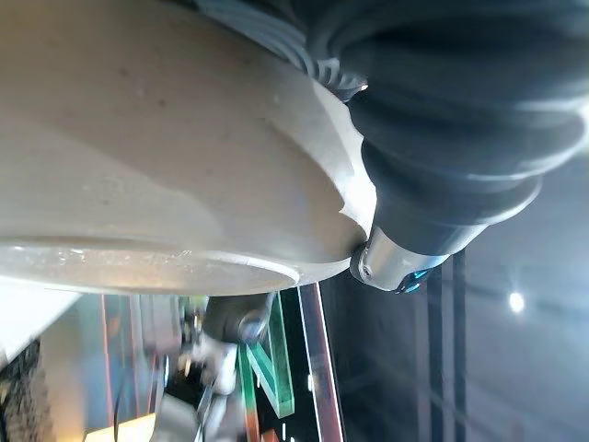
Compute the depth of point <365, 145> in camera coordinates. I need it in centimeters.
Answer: Depth: 8.3 centimeters.
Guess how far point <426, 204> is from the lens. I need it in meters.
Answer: Estimated at 0.079 meters.
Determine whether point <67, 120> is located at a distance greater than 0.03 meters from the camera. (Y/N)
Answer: Y
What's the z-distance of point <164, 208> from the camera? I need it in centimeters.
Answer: 7.1 centimeters.
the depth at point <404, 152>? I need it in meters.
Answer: I'd estimate 0.070 meters.
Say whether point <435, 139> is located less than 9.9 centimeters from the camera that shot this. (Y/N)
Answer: Y
